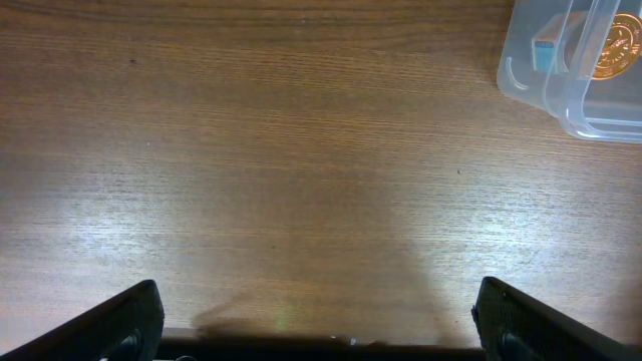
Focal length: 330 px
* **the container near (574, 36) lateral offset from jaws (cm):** 13 right
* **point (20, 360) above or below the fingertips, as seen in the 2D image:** below
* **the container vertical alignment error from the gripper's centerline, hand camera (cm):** 7 up
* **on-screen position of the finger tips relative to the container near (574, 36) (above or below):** below
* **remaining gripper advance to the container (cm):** 11
